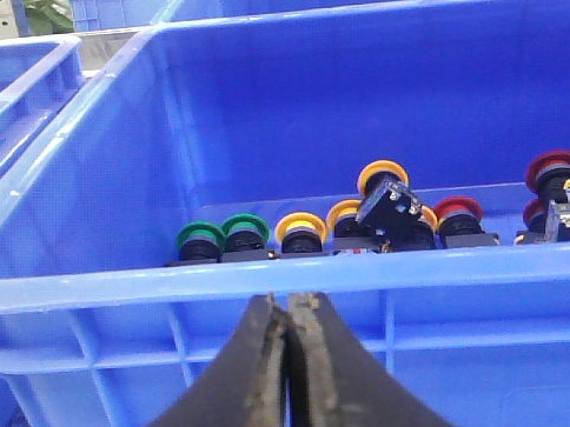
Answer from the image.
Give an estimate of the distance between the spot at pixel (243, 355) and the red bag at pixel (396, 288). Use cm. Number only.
red bag not visible

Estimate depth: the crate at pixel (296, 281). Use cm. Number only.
16.9

